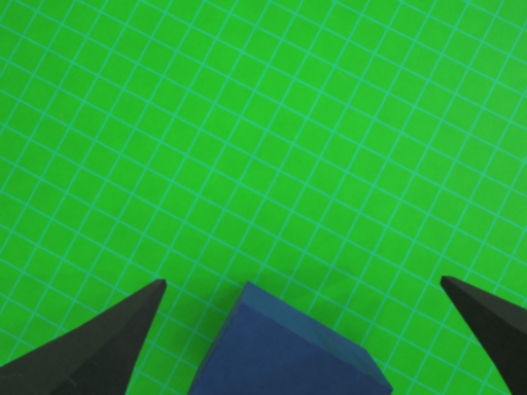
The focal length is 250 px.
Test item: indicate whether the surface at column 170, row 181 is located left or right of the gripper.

left

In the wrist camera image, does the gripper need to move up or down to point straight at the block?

down

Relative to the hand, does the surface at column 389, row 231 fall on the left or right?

right

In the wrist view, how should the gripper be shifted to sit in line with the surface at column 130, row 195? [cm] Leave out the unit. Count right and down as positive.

(-7.3, -2.5)

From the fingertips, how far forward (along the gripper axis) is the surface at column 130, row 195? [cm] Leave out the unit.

2.3

